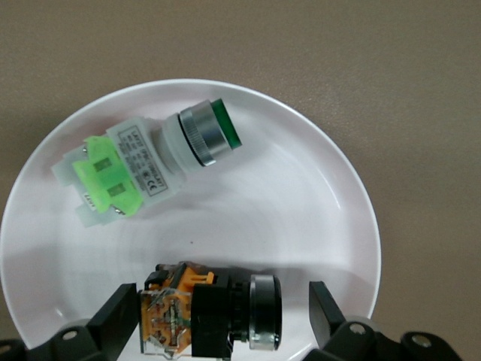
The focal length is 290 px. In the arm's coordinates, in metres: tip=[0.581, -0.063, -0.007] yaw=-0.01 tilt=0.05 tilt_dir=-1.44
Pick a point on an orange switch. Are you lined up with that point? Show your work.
Orange switch: at (210, 315)
Where the gripper would land: (222, 287)
Offset right in the picture ~ -0.005 m
Offset up in the picture ~ 0.003 m
Picture right, in the arm's axes = (cos(yaw), sin(yaw)) = (cos(-0.01), sin(-0.01)) = (1.000, -0.010)
Picture up, in the arm's axes = (-sin(yaw), cos(yaw)) = (0.010, 1.000)
Move = offset right * picture right + offset up * picture up = -0.005 * (1.000, -0.010) + 0.003 * (0.010, 1.000) = (-0.005, 0.003) m
New position = tip + move = (0.581, -0.063) + (-0.005, 0.003) = (0.576, -0.060) m
Length of the move = sqrt((-0.005)**2 + 0.003**2) = 0.006 m
Lined up (within 0.02 m)? 0.006 < 0.02, so yes
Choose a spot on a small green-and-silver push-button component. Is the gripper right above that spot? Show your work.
Small green-and-silver push-button component: at (146, 165)
Where the gripper would land: (222, 287)
Offset right in the picture ~ -0.029 m
Offset up in the picture ~ 0.074 m
Picture right, in the arm's axes = (cos(yaw), sin(yaw)) = (cos(-0.01), sin(-0.01)) = (1.000, -0.010)
Picture up, in the arm's axes = (-sin(yaw), cos(yaw)) = (0.010, 1.000)
Move = offset right * picture right + offset up * picture up = -0.029 * (1.000, -0.010) + 0.074 * (0.010, 1.000) = (-0.028, 0.074) m
New position = tip + move = (0.581, -0.063) + (-0.028, 0.074) = (0.553, 0.011) m
Length of the move = sqrt((-0.028)**2 + 0.074**2) = 0.079 m
Lined up (within 0.02 m)? 0.079 >= 0.02, so no
